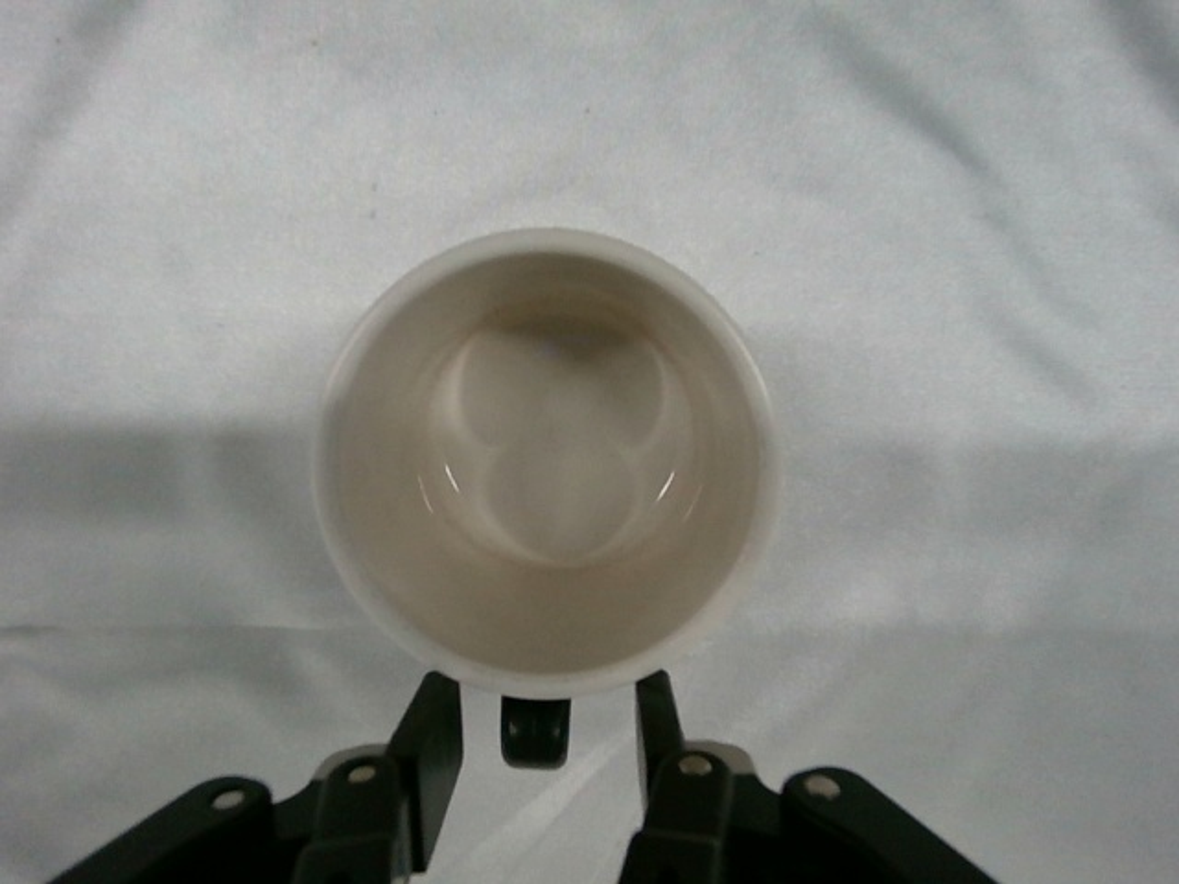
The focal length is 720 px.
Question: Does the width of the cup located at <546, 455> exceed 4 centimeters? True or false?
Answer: true

